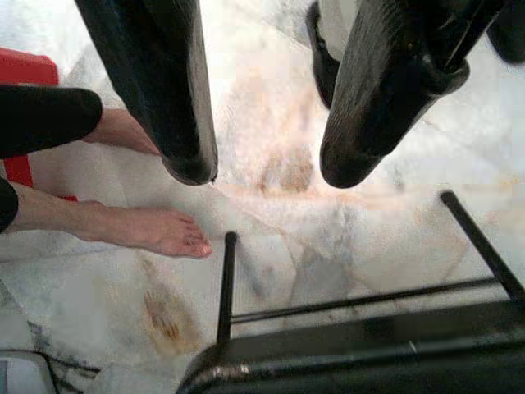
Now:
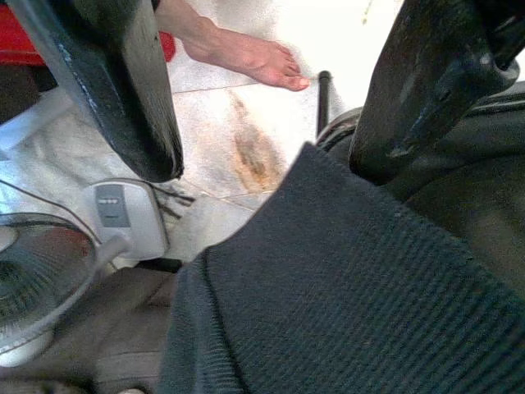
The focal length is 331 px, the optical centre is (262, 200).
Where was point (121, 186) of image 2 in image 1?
[7, 362]
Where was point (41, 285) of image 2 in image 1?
out of view
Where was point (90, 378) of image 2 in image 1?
out of view
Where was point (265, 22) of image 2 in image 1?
[168, 186]
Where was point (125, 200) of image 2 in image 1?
[8, 379]
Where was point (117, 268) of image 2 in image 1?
out of view
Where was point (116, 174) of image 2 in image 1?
[3, 345]
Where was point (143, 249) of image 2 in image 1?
out of view
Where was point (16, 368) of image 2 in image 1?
out of view
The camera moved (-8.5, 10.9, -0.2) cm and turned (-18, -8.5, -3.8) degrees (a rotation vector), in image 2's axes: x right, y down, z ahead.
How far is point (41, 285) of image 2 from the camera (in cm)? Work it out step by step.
In image 1: out of view, so can't triangulate
Depth ≈ 62.1 cm
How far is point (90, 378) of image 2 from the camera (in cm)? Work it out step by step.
In image 1: out of view, so can't triangulate
Depth ≈ 61.0 cm
